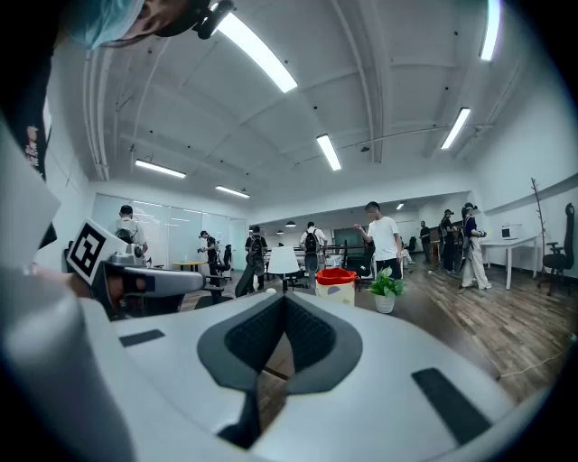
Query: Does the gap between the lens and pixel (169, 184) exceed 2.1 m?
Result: Yes
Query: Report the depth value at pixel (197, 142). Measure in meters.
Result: 2.843 m or so.
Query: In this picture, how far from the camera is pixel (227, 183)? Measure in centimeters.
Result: 495.4 cm or so.
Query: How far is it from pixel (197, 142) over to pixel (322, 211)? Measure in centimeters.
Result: I'd say 423.9 cm.
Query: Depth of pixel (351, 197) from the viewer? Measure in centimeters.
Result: Somewhere near 391.9 cm.
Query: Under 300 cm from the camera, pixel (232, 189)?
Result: No
